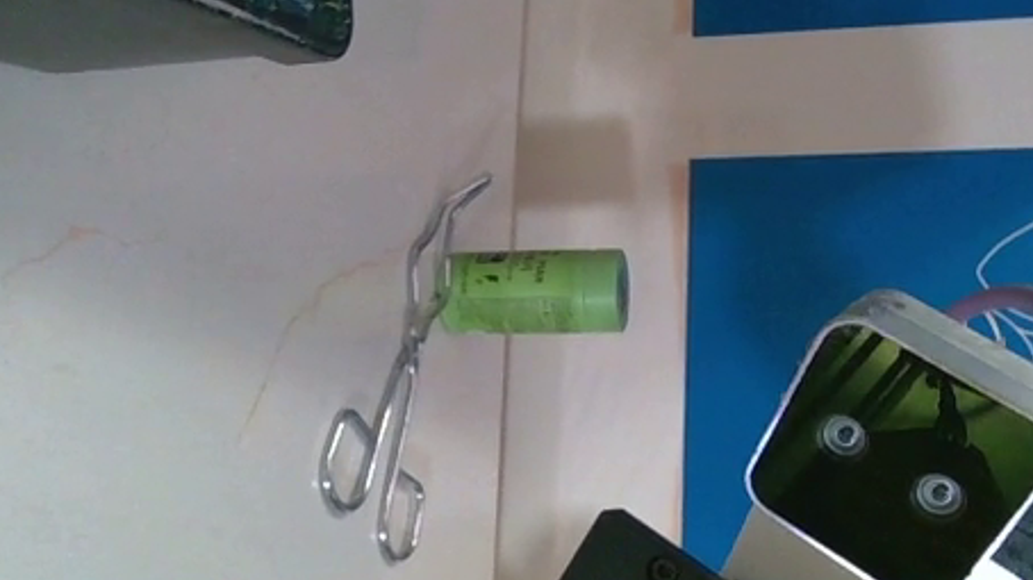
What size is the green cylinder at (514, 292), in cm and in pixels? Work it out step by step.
Actual size ≈ 10.4 cm
Edges: (451, 292), (629, 292)
Size in the image = 629 - 451 = 178 px
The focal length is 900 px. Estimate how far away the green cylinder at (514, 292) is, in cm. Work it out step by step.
Distance from the camera = focal length × actual size / size in the image = 900 × 10.4 / 178 = 52.6 cm
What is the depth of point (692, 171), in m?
0.748
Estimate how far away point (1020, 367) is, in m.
0.148
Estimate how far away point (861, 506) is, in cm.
15.3
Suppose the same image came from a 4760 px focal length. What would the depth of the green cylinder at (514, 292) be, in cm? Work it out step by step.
Distance from the camera = focal length × actual size / size in the image = 4760 × 10.4 / 178 = 278.1 cm
